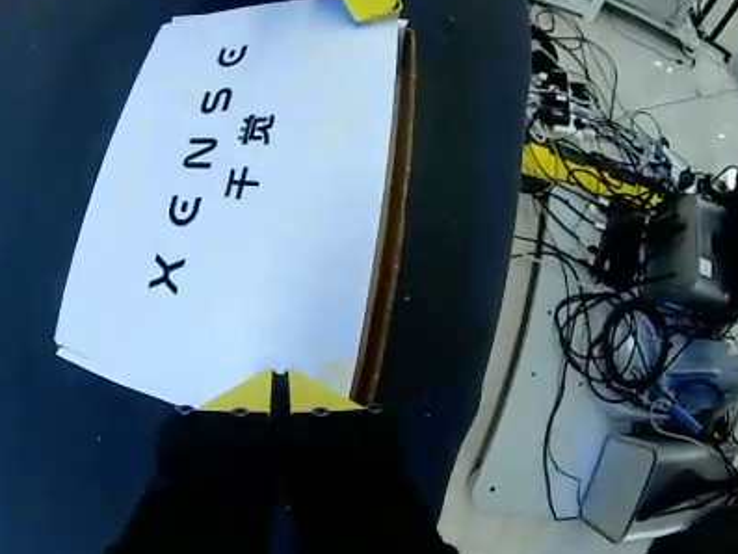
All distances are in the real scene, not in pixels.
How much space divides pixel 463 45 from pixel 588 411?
893 millimetres

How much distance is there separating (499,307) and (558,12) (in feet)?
5.106

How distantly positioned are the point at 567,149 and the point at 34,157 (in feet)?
3.934

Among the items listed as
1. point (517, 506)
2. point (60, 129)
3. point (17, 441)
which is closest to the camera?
point (17, 441)

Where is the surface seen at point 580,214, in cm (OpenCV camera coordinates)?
(55.5, -13.8, 90.2)

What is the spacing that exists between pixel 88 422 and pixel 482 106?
289mm

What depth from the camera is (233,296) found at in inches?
4.88

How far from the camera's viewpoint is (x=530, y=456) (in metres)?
0.795

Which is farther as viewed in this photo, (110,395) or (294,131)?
(110,395)

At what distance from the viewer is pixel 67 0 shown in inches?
8.93

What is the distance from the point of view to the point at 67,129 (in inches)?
7.84

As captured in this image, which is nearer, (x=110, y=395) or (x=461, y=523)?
(x=110, y=395)

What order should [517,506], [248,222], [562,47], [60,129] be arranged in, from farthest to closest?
[562,47], [517,506], [60,129], [248,222]

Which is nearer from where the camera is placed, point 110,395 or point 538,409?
point 110,395

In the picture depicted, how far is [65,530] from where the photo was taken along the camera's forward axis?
0.505 feet

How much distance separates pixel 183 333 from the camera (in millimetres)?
124

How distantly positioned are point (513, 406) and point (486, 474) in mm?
168

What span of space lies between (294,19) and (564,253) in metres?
0.894

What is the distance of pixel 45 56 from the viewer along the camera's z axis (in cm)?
21.3

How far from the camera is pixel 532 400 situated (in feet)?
2.676

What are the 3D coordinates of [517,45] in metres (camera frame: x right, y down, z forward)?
(0.107, -0.145, 0.215)

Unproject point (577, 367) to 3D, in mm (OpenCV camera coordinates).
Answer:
(487, 215, 800)

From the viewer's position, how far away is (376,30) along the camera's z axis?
0.146 meters
